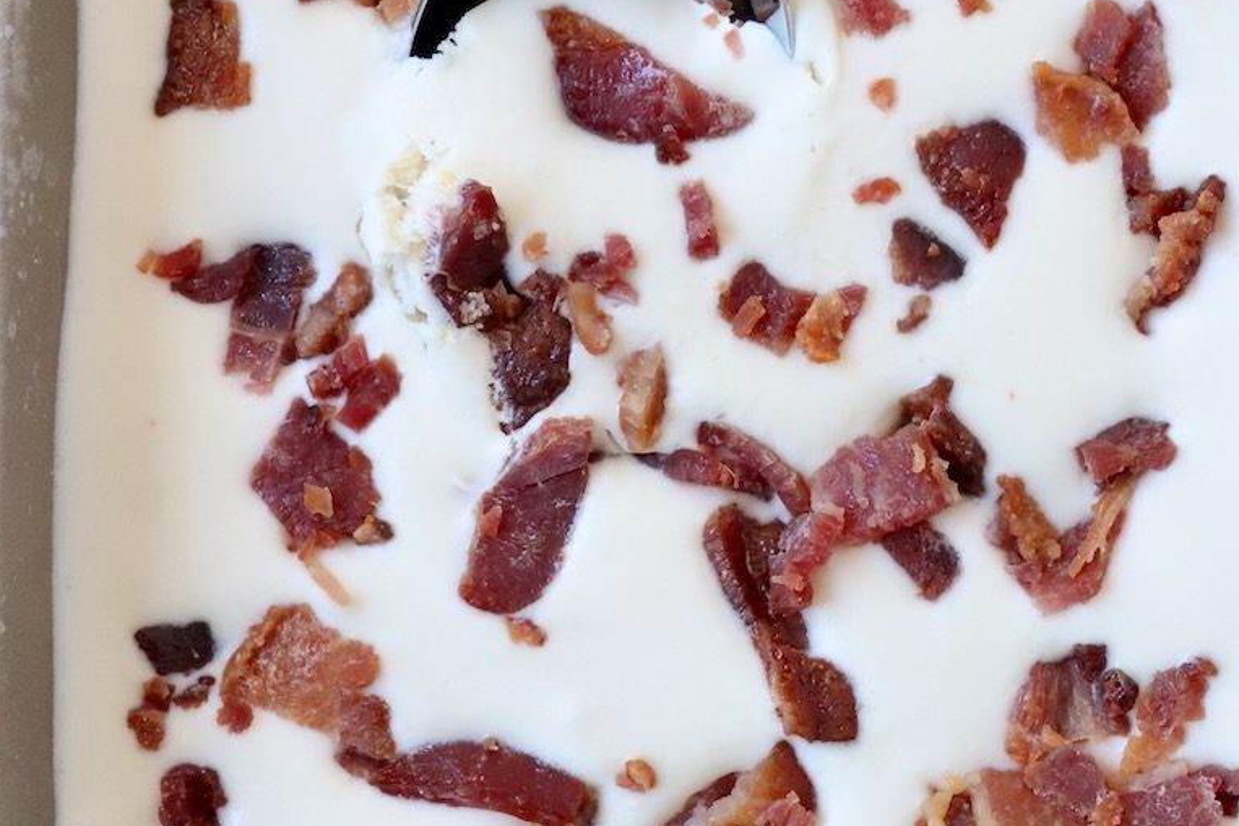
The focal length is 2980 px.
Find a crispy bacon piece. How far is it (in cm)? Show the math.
Location: (778, 630)
Opposite edges: (718, 511), (832, 740)
Size in the image = sqrt((832 - 718)^2 + (740 - 511)^2) = 256 px
True size ≈ 3.0 cm
Depth = focal length * true size / size in the image = 2980 * 3.0 / 256 = 34.9 cm
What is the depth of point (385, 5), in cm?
34.7
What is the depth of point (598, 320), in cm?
34.7
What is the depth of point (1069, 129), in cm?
34.7
